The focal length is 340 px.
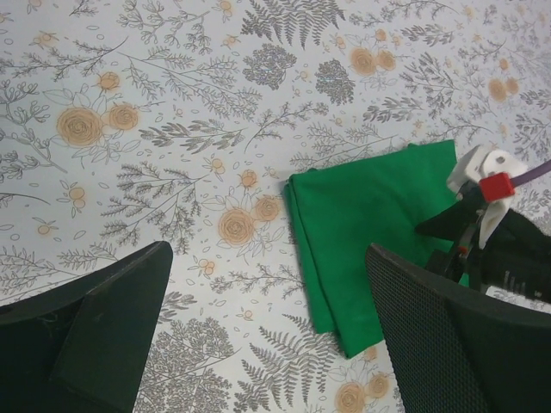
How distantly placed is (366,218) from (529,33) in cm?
51.3

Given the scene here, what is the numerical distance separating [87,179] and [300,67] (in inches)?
10.90

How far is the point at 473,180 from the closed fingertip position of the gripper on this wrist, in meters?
0.210

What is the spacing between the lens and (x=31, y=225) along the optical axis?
0.298 metres

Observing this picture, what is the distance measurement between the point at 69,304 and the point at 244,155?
0.310 meters

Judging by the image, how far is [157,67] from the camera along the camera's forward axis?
35.7cm

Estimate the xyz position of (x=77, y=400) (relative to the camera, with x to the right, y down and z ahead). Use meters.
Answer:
(-0.046, 0.046, 0.080)

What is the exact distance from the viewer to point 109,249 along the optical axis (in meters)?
0.318

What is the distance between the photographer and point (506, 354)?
0.198ft

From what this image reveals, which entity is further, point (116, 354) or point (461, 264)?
point (461, 264)

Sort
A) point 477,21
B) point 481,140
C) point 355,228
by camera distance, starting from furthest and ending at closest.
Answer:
point 477,21 → point 481,140 → point 355,228

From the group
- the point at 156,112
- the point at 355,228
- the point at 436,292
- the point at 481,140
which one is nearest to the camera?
the point at 436,292

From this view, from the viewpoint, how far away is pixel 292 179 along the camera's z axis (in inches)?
14.42

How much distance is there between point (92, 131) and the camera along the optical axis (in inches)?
12.84

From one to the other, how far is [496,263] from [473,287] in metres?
0.030

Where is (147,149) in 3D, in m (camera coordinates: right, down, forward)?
(-0.123, -0.061, 0.342)

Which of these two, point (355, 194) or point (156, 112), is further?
point (355, 194)

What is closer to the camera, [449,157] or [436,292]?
[436,292]

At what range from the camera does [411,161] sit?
17.51 inches

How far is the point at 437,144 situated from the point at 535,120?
0.819 feet

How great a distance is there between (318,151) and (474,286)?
0.219 metres

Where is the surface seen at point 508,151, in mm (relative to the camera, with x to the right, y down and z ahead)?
(384, -94, 535)

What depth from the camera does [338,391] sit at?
0.379 metres

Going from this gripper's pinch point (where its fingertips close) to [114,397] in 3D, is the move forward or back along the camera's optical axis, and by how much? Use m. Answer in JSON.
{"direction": "back", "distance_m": 0.051}

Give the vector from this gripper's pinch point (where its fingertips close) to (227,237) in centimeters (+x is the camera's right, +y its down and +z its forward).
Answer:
(-4.2, 1.2, 20.9)

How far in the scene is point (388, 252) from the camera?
12.9 centimetres

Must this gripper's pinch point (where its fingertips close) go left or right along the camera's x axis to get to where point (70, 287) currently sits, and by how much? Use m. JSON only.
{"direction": "left", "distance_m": 0.053}
